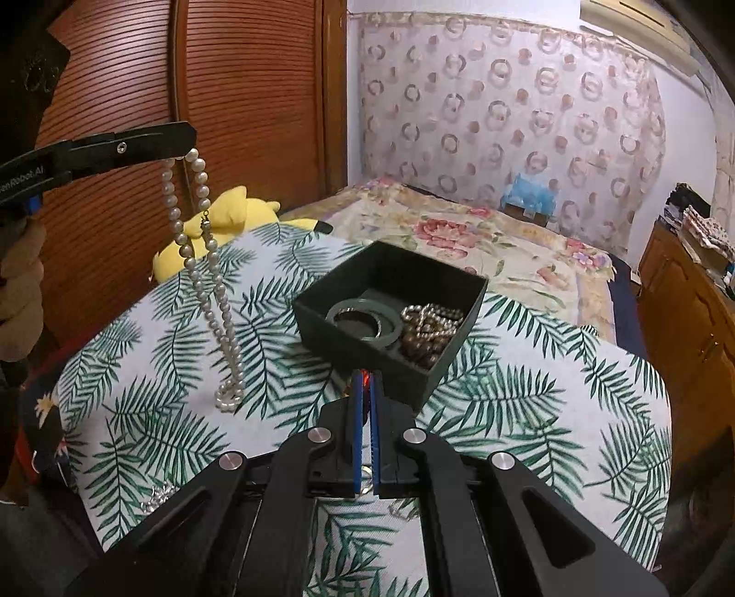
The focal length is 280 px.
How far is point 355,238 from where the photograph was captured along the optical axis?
39.99 inches

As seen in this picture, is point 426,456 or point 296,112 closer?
point 426,456

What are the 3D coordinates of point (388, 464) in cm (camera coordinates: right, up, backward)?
(0.6, -4.3, -7.1)

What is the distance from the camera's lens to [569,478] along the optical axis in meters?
0.149

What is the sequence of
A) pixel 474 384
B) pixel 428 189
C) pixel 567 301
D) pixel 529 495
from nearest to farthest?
pixel 529 495, pixel 474 384, pixel 567 301, pixel 428 189

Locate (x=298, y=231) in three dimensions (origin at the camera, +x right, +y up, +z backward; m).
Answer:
(-0.112, 0.130, -0.450)

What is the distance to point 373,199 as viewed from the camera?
1284 millimetres

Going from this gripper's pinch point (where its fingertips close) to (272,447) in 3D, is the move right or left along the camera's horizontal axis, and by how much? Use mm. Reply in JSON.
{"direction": "left", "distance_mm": 72}

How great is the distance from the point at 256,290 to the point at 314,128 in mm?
1176

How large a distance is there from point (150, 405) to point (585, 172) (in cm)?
220.7

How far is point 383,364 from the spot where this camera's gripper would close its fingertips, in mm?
66

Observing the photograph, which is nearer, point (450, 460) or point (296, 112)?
point (450, 460)

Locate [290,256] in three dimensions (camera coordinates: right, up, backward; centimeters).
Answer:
(-10.8, 7.8, -39.3)

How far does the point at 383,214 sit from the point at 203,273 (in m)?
0.972

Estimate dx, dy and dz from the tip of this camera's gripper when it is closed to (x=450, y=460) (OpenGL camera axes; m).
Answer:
(0.022, -0.004, 0.063)

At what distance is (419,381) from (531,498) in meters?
0.128

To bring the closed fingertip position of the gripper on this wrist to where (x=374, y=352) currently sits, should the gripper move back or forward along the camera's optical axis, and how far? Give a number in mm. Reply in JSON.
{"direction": "forward", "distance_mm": 64}

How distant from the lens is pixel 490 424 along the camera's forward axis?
198 mm

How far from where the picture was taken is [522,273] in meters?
0.866

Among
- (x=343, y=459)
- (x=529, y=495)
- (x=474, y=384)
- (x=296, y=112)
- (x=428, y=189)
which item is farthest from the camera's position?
(x=428, y=189)

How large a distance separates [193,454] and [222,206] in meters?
0.665

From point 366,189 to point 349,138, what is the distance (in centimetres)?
113.9

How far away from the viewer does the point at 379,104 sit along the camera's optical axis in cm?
177.1

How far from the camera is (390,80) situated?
1.606m

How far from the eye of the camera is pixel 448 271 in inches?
10.45

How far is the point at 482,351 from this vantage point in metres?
0.256

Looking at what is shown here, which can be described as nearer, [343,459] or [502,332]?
[343,459]
